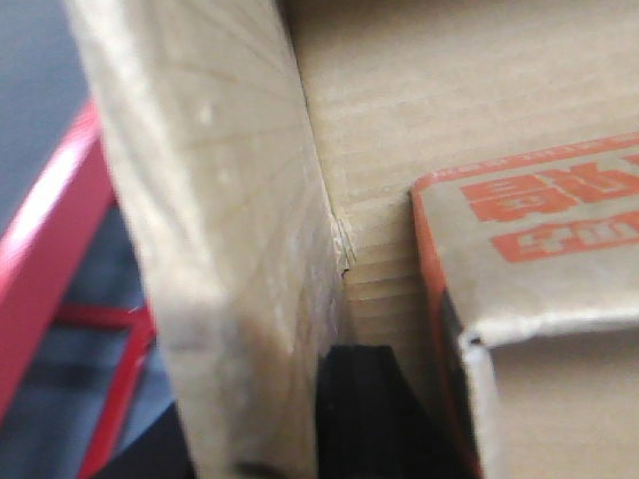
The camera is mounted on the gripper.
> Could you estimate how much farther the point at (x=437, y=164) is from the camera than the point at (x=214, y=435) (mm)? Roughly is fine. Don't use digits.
one hundred sixty millimetres
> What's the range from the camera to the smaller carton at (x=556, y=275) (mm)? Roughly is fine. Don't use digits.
one hundred two millimetres
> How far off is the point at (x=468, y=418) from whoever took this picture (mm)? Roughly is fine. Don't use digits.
ninety-eight millimetres
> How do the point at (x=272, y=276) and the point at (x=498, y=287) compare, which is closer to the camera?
the point at (x=272, y=276)
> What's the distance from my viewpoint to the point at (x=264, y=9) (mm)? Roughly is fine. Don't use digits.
one hundred thirty-six millimetres
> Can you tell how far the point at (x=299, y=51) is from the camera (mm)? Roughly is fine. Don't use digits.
two hundred seventeen millimetres
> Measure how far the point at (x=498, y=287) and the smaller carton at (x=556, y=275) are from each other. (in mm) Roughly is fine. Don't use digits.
ten millimetres
